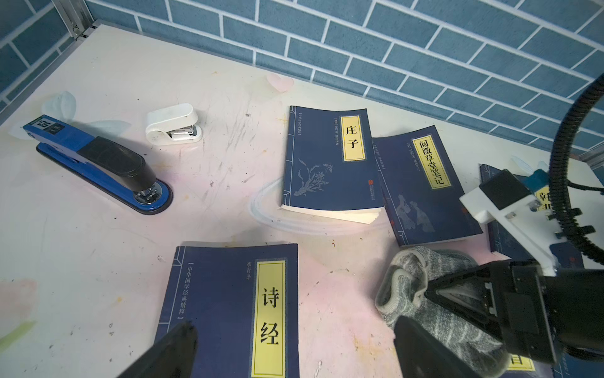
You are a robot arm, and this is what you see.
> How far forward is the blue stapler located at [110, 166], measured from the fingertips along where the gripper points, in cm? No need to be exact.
About 13 cm, forward only.
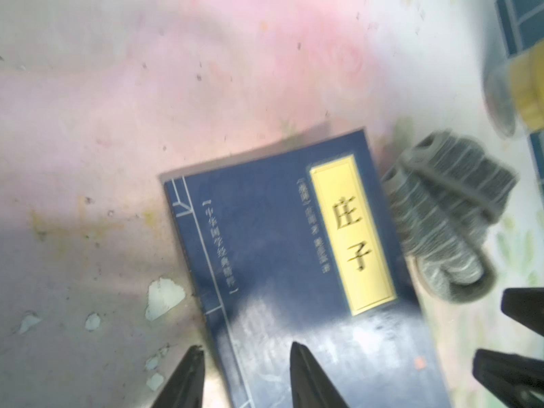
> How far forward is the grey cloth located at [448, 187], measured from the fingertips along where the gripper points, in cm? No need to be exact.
About 12 cm, forward only.
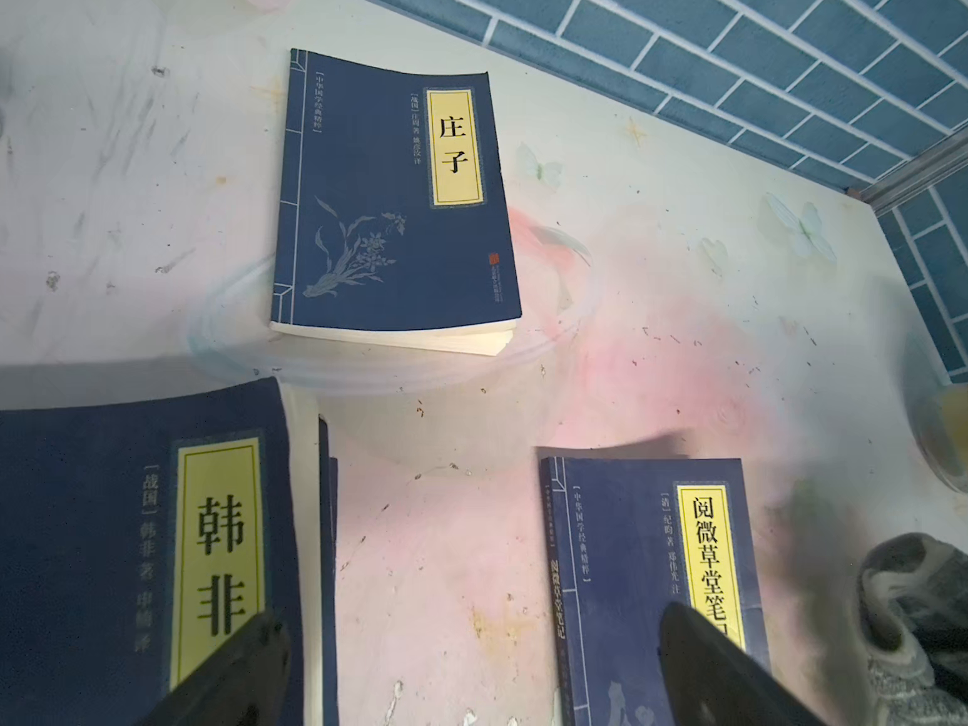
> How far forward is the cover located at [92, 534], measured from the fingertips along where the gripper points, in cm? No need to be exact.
About 3 cm, forward only.
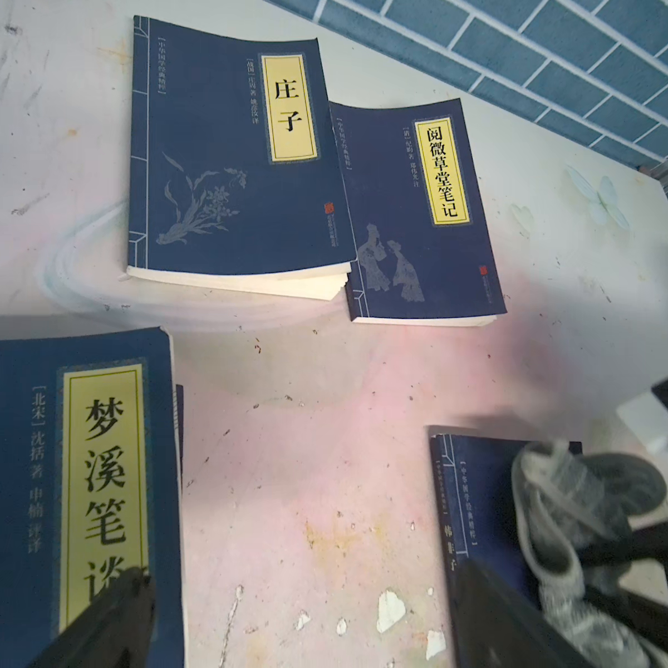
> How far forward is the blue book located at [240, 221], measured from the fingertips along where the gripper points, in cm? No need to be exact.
About 17 cm, forward only.
